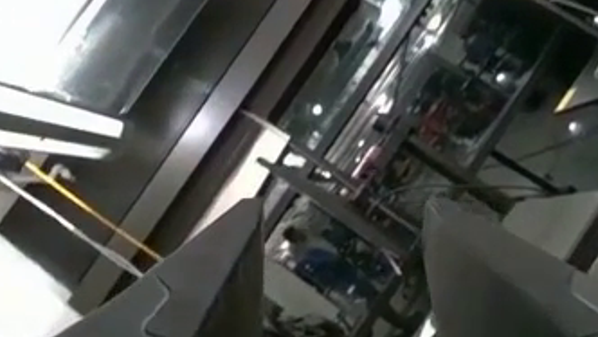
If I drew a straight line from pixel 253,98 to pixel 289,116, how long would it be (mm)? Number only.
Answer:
298
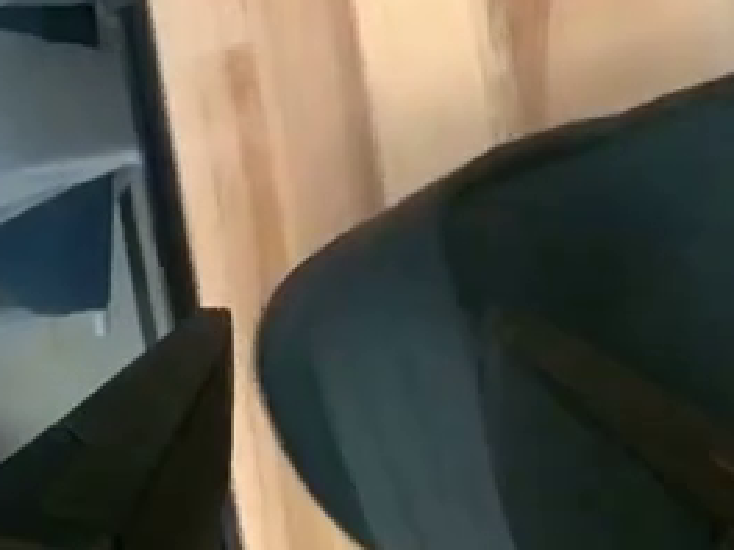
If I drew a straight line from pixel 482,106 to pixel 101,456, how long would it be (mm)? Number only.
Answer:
156
